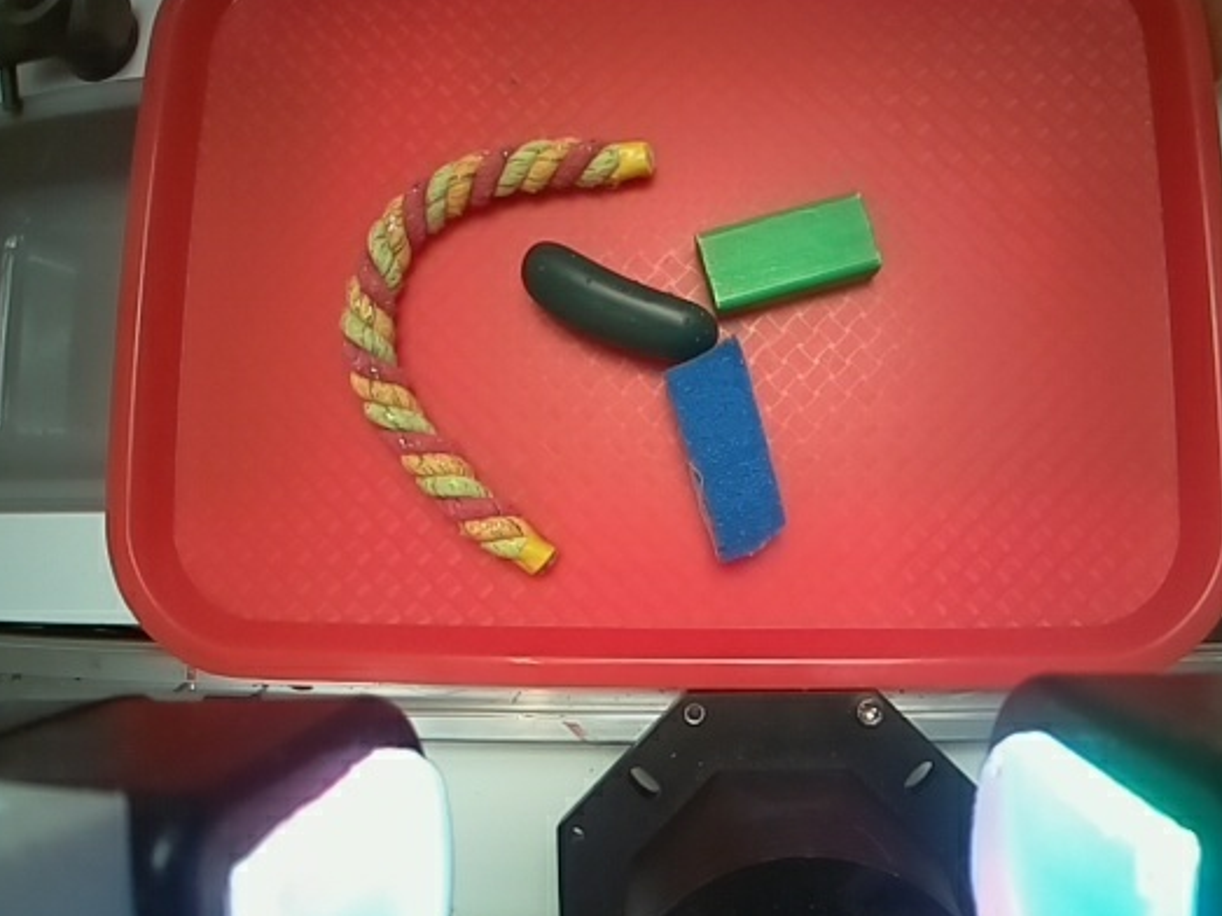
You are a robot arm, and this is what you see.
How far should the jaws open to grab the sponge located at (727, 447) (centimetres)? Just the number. 2.7
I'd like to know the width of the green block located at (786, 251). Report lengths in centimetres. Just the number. 3.0
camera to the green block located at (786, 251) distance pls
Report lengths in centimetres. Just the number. 26.8
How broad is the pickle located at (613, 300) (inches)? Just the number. 0.9
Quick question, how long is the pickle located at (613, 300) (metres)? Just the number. 0.070
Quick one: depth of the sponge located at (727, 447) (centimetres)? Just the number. 25.9
